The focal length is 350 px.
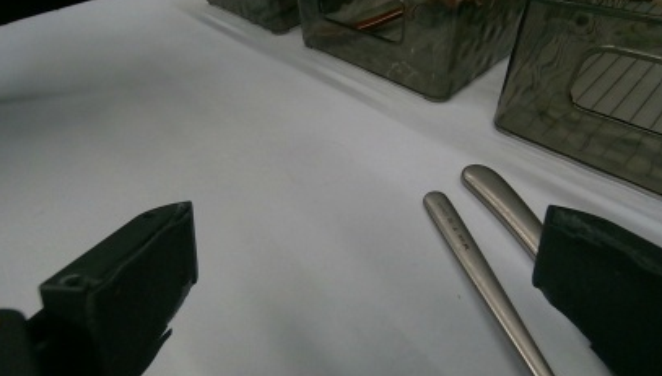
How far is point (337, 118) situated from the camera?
238mm

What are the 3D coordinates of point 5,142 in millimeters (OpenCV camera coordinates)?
(-240, -34, 257)

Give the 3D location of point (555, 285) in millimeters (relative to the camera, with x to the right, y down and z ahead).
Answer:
(47, 21, 75)

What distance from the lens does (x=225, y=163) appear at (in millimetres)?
217

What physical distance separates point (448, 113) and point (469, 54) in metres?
0.040

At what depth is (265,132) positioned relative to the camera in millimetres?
235

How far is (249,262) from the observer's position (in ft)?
0.547

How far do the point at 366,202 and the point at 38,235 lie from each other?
18.1 centimetres

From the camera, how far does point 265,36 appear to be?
33.9cm

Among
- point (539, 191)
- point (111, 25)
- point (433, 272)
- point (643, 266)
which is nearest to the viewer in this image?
point (643, 266)

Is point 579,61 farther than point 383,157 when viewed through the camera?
No

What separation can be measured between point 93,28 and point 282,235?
1.288 feet

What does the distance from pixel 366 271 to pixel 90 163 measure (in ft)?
0.647

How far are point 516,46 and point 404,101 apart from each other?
7.8cm

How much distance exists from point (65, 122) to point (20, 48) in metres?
0.200

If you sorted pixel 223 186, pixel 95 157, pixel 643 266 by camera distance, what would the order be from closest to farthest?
pixel 643 266, pixel 223 186, pixel 95 157

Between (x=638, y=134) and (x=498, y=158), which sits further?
(x=498, y=158)

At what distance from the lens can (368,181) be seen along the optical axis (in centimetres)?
19.6

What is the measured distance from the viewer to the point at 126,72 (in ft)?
1.040

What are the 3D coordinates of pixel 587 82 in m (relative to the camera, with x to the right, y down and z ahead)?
(0.173, -0.071, 0.237)

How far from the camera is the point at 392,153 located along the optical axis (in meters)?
0.209

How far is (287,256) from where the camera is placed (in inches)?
6.60

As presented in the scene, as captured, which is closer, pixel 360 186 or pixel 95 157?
pixel 360 186
